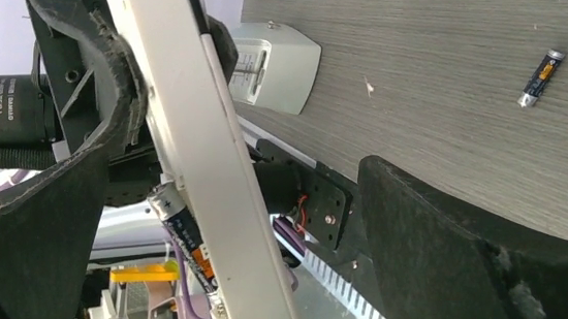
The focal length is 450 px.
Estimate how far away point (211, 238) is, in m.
0.129
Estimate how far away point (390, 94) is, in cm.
42.9
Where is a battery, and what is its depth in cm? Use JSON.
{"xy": [555, 56], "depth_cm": 29.1}
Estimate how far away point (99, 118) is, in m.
0.191
